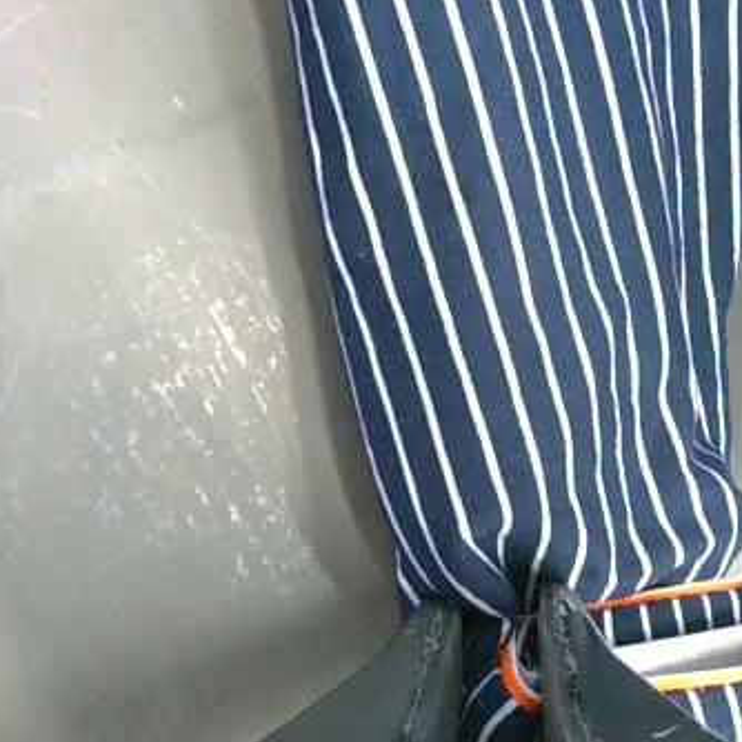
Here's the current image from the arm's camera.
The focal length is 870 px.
Tapping the striped underwear at pixel [547, 247] on its left side as the camera sees it: will that move the striped underwear at pixel [547, 247] away from the orange waistband at pixel [703, 594]? Answer: No.
To put the striped underwear at pixel [547, 247] on the opposite side of the orange waistband at pixel [703, 594] in the camera's view, should it be moved right or left? Answer: Right.
When handing tools across in bottom-to-top image order, which of the striped underwear at pixel [547, 247] or the orange waistband at pixel [703, 594] passes over last? Answer: The striped underwear.
